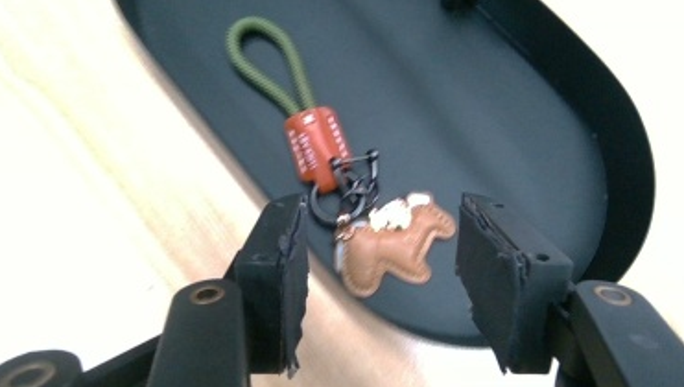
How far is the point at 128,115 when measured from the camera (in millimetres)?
209

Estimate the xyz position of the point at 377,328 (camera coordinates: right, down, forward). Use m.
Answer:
(0.016, 0.062, 0.180)

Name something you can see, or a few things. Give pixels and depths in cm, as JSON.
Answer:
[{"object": "dark oval tray", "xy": [513, 83], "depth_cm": 20.7}, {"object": "brown leather horse charm", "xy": [393, 246], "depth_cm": 18.2}, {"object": "orange tag", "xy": [316, 148], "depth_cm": 19.5}]

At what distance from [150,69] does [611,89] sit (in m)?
0.227

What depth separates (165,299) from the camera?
18.6cm

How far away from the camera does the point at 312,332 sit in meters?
0.181

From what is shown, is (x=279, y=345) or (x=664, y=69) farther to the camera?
(x=664, y=69)

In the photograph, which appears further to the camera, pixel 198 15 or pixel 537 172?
pixel 198 15

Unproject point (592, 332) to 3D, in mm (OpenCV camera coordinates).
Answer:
(38, 21, 59)

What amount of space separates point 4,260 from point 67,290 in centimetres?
3.5

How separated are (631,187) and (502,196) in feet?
0.182

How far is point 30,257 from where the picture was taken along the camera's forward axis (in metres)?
0.193

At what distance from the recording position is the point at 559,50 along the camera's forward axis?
192 millimetres

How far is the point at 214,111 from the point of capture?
208mm

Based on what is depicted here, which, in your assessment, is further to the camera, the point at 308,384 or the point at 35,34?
the point at 35,34

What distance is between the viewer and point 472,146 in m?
0.199

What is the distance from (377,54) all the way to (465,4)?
57 millimetres

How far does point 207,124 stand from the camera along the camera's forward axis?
0.676ft
